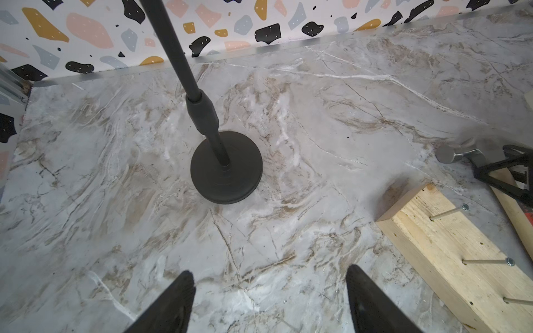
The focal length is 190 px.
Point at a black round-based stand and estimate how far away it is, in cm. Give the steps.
Position in the image: (224, 184)
Opposite edges: (193, 183), (259, 152)
Span in the image = √((259 − 193)² + (183 − 152)²) = 73 px
True span ≈ 10.9 cm
Distance from the camera = focal length × true span / span in the image = 190 × 10.9 / 73 = 28.4 cm
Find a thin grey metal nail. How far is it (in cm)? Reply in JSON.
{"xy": [463, 207], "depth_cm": 19.1}
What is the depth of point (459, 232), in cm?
22.8
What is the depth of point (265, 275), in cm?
25.1
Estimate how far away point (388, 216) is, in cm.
24.8
